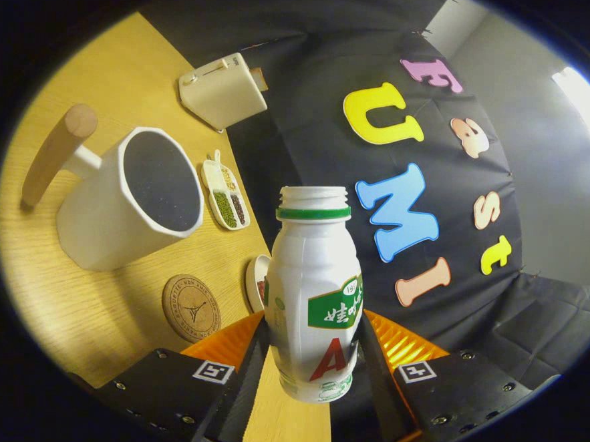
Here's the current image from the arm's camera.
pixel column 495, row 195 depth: 80 centimetres.
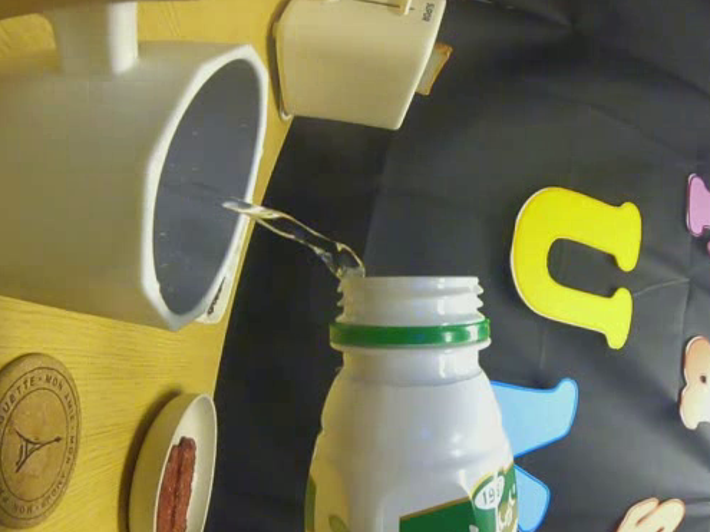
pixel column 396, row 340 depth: 10 centimetres.
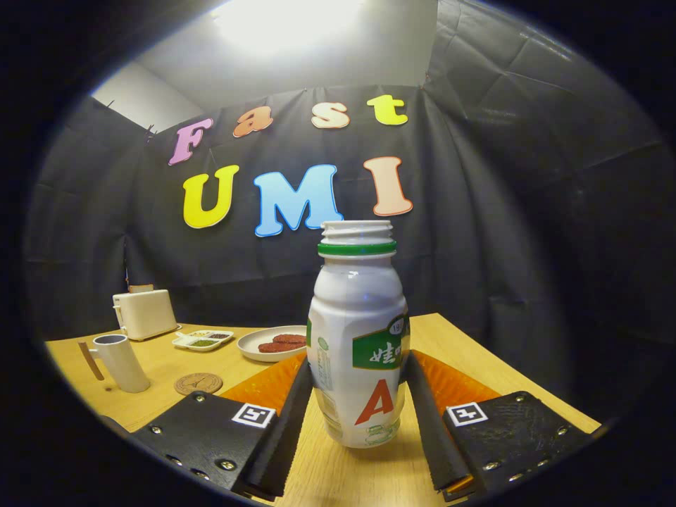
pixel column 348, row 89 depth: 101 centimetres.
